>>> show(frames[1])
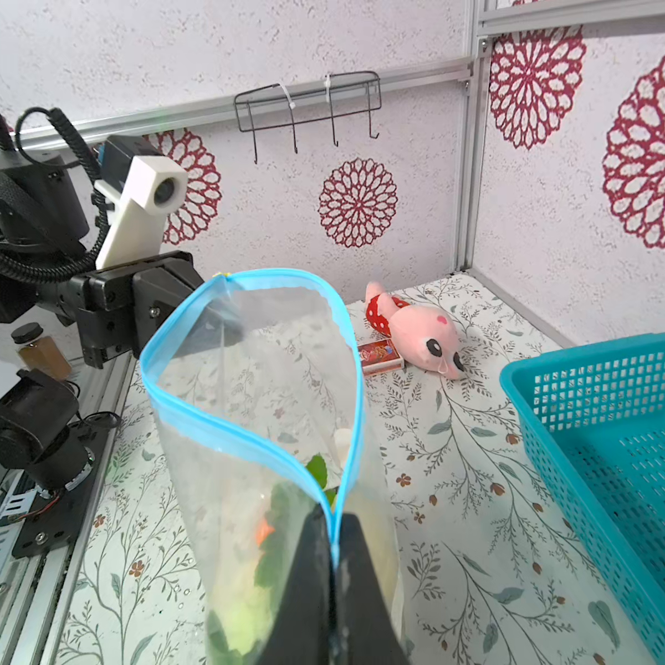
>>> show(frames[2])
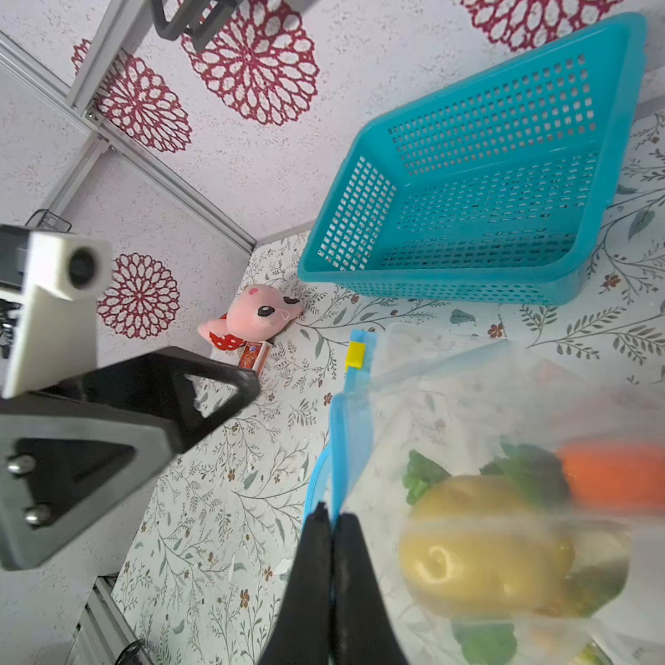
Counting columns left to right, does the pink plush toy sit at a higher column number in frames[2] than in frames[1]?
no
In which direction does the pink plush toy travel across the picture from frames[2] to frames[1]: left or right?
right
